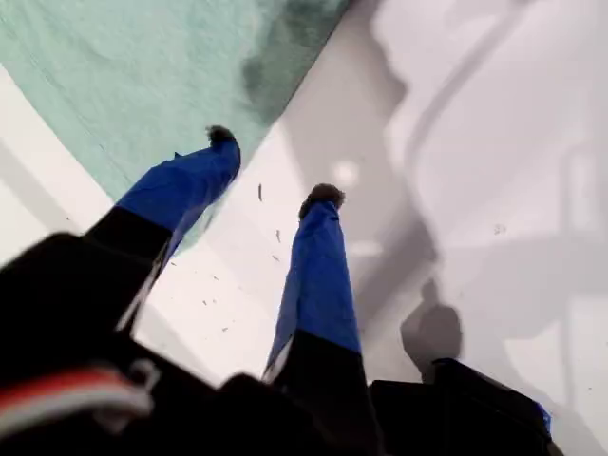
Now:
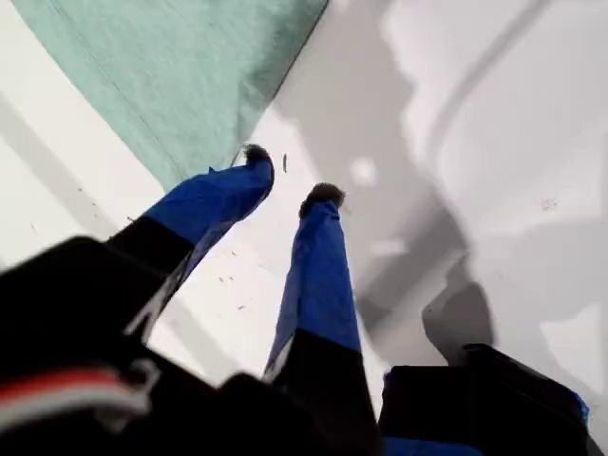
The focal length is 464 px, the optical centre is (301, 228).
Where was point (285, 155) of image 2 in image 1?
[260, 184]
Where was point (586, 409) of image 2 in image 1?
[548, 418]
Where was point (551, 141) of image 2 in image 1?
[499, 170]
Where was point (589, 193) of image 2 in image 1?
[537, 217]
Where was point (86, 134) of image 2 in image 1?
[72, 168]
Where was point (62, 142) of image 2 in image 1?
[49, 176]
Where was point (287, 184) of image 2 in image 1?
[263, 212]
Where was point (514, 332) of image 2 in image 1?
[480, 347]
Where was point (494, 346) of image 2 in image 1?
[460, 360]
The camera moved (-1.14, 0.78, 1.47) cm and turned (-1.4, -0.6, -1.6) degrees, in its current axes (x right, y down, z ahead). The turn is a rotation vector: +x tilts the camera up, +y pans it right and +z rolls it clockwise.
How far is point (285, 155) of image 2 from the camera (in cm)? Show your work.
Match in image 1: (260, 184)
Lens distortion: small
With the camera's turn undone = (260, 184) rotated by (1.4, 0.6, 1.6) degrees = (266, 172)
Shift in x = 266 − 285 = -19 px
Pixels from centre = 266 − 301 = -35 px
Depth = (focal length × move right − pixels from centre × move ahead) / shift = (464 × (-1.14) − (-35) × 1.47) / (-19) = (-528.96 − (-51.45)) / (-19) = -477.51 / (-19) = 25.1 cm
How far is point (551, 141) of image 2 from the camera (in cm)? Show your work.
Match in image 1: (499, 170)
Lens distortion: small
With the camera's turn undone = (499, 170) rotated by (1.4, 0.6, 1.6) degrees = (507, 164)
Shift in x = 507 − 551 = -44 px
Pixels from centre = 507 − 301 = 206 px
Depth = (focal length × move right − pixels from centre × move ahead) / shift = (464 × (-1.14) − 206 × 1.47) / (-44) = (-528.96 − 302.82) / (-44) = -831.78 / (-44) = 18.9 cm
